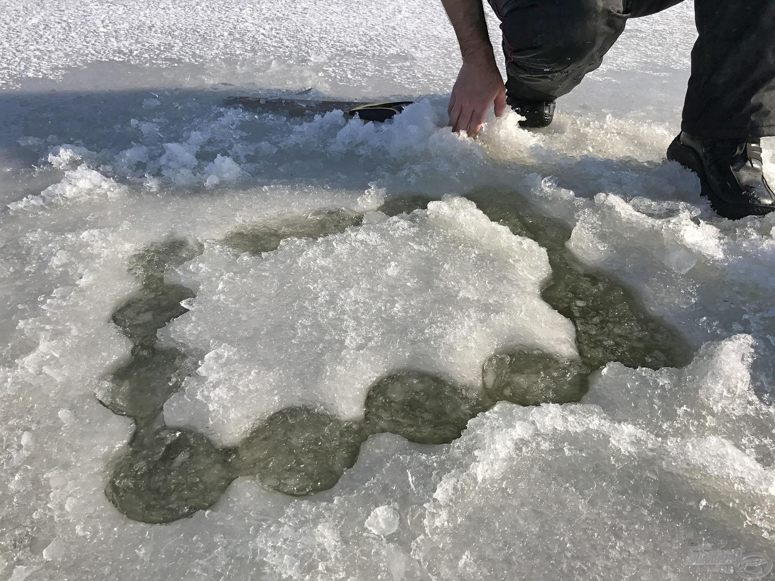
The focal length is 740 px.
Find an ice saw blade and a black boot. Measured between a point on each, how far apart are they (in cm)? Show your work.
Ice saw blade: at (319, 106), depth: about 173.7 cm
Black boot: at (533, 111), depth: about 162.4 cm
Difference in the image plane: about 48.5 cm
Depth difference = 173.7 - 162.4 = 11.3 cm
Straight-line distance = sqrt(difference in the image plane^2 + depth difference^2) = sqrt(48.5^2 + 11.3^2) = 49.8 cm
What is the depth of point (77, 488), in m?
1.036
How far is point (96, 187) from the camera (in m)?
1.481
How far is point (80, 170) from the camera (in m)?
1.499
